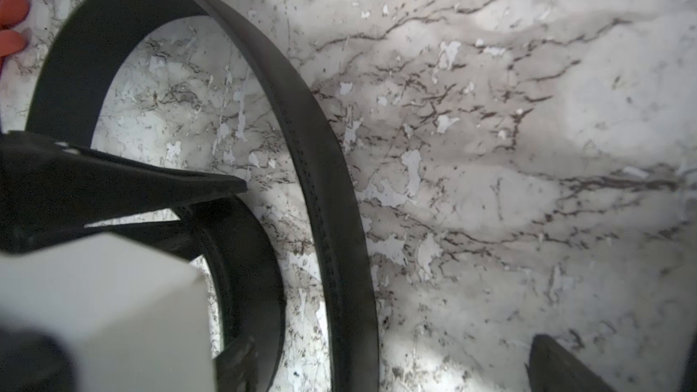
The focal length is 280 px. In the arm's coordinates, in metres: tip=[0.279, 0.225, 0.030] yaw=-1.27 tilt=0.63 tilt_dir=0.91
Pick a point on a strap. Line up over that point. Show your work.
Strap: at (139, 1)
Spot straight below the gripper: (410, 324)
Gap right in the picture ≈ -0.165 m
Gap up in the picture ≈ 0.160 m
Picture right, in the arm's axes = (cos(yaw), sin(yaw)) = (cos(-1.27), sin(-1.27)) = (0.296, -0.955)
Picture up, in the arm's axes = (-sin(yaw), cos(yaw)) = (0.955, 0.296)
Move = gap right × picture right + gap up × picture up = -0.165 × (0.296, -0.955) + 0.160 × (0.955, 0.296) = (0.104, 0.205) m
Target = tip + move = (0.279, 0.225) + (0.104, 0.205) = (0.383, 0.430) m
Length of the move = √(0.104² + 0.205²) = 0.230 m
Lined up to begin with (within 0.02 m)? 0.230 ≥ 0.02, so no
